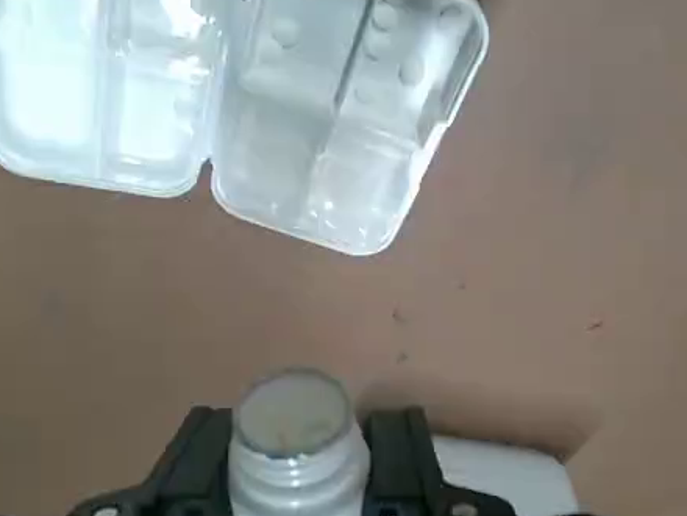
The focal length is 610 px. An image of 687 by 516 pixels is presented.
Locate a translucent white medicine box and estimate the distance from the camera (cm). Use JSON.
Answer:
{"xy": [216, 82], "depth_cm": 20.5}

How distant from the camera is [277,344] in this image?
1.074 ft

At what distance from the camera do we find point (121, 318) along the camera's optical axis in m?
0.314

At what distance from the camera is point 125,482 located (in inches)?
17.37

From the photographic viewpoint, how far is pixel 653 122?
22.9 cm

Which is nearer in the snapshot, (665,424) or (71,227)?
(71,227)

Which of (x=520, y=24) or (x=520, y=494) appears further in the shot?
(x=520, y=494)

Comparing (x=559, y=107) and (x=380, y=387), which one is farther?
(x=380, y=387)

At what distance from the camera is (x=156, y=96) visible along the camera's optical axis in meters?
0.210

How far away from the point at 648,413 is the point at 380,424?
0.301 m

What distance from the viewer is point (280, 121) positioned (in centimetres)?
21.3

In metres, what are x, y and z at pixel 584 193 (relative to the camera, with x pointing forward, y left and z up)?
(0.253, -0.102, 0.027)

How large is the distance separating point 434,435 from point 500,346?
9.0 cm

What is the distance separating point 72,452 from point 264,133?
0.306 metres

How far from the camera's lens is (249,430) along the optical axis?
0.379ft

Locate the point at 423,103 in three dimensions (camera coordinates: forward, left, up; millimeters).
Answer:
(206, -28, 53)

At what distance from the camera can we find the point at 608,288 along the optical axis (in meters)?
0.293

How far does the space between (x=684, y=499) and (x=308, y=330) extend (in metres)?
0.335
